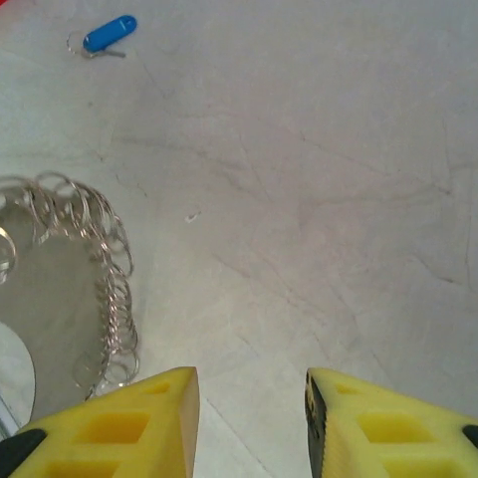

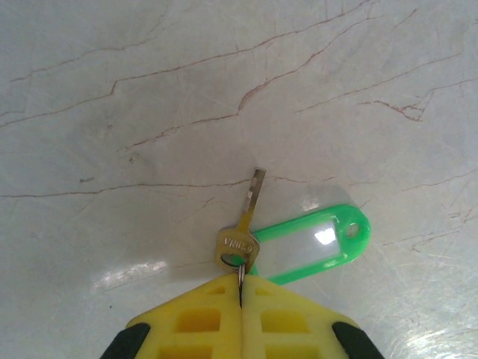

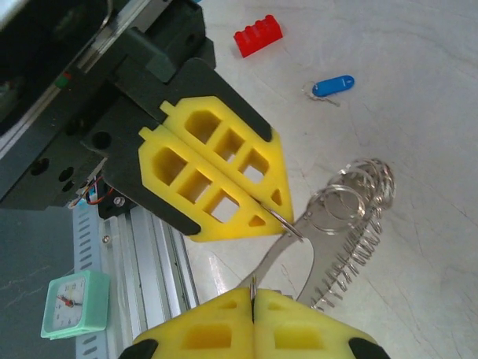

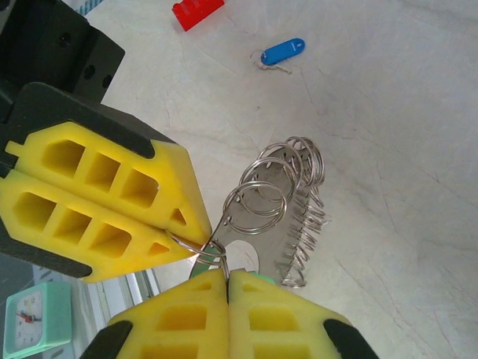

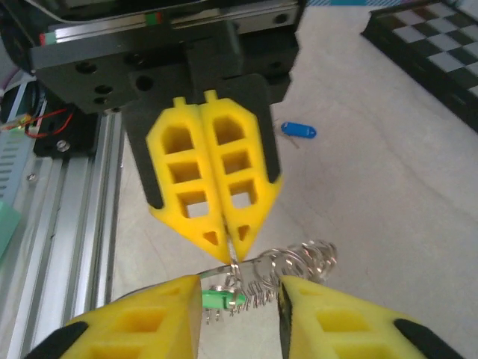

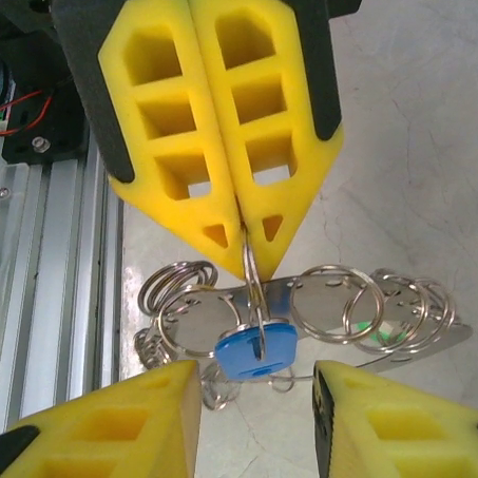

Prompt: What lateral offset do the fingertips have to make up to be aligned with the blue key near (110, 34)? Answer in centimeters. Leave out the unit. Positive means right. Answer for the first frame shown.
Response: -11.6

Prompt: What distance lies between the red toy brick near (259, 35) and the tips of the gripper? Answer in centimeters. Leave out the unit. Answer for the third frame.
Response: 41.9

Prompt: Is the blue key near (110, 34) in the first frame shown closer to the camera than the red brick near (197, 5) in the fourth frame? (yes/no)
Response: Yes.

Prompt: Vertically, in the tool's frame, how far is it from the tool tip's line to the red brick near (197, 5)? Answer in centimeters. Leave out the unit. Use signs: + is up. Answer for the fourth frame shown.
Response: +8.9

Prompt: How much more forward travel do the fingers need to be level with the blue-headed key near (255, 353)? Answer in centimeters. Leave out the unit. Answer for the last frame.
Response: 1.8

